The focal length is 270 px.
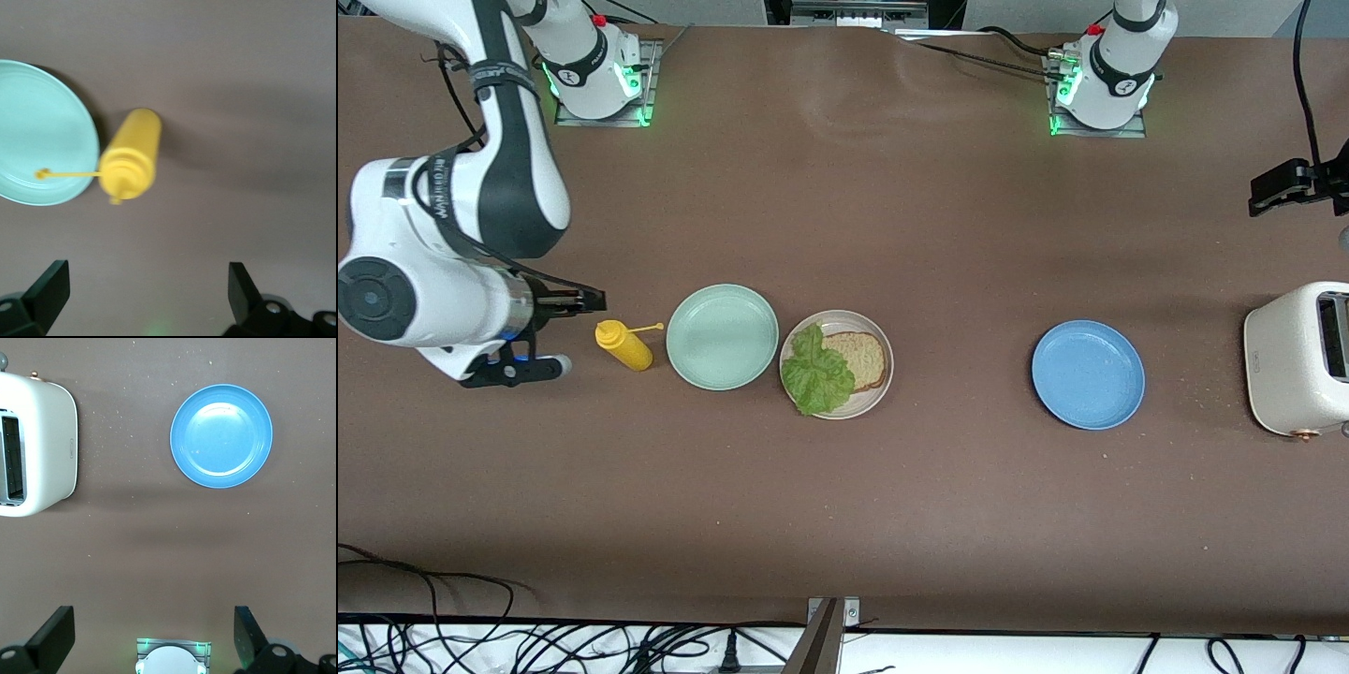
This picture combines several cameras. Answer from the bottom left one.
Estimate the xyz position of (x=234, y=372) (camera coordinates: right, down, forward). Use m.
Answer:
(0.128, -0.256, 0.516)

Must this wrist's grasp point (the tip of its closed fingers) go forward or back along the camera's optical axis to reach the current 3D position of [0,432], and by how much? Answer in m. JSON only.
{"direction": "forward", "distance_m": 0.251}

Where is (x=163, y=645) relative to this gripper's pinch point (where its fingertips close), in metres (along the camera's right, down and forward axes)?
(-0.005, 0.306, 0.547)

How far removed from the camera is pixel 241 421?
1.746 ft

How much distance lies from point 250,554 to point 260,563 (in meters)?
0.03

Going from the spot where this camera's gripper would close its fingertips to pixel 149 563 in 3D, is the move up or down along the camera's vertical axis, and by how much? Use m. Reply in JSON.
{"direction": "down", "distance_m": 0.071}

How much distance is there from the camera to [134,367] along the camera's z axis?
1.718 ft

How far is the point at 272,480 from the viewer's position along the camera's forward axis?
0.57 metres

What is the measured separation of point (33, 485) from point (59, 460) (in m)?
0.07

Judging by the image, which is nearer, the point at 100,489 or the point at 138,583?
the point at 100,489

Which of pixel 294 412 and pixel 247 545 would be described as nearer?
pixel 294 412

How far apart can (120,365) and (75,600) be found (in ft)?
1.82

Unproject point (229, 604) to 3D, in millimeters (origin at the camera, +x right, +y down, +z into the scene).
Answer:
(151, 243, 663)

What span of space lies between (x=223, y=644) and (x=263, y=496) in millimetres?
407

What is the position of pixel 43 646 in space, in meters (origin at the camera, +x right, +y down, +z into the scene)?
(-0.054, 0.061, 0.116)

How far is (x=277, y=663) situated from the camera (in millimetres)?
95

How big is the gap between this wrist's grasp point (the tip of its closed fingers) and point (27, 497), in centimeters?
35.8

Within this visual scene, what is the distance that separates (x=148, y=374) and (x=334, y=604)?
0.68 m

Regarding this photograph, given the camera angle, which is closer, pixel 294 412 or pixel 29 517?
pixel 294 412

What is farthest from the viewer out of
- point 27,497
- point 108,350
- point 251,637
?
point 108,350

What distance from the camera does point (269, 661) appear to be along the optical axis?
97 mm

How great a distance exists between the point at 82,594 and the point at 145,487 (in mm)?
322

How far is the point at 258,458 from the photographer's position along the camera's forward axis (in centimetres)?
54.2

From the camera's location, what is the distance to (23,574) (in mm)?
671

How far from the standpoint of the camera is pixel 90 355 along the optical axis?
0.52 m

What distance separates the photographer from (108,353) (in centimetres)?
51.9

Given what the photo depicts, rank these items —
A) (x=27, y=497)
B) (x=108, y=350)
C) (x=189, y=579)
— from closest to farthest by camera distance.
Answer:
(x=27, y=497) < (x=108, y=350) < (x=189, y=579)
